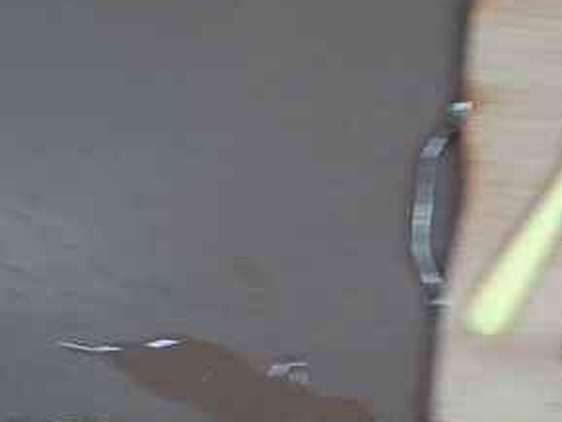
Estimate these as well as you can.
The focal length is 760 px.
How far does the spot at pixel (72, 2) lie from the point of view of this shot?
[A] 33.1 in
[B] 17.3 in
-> B
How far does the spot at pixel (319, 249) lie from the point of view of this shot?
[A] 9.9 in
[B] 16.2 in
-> B
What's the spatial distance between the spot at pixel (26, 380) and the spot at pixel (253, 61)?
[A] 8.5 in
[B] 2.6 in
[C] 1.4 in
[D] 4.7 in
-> A
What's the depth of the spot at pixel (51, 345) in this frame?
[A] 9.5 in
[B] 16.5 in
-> B
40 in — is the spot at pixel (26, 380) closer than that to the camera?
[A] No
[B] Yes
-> B
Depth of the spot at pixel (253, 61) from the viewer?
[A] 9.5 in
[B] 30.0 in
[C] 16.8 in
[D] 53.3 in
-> C
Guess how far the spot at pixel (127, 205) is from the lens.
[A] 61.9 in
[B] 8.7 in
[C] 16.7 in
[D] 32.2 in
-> C
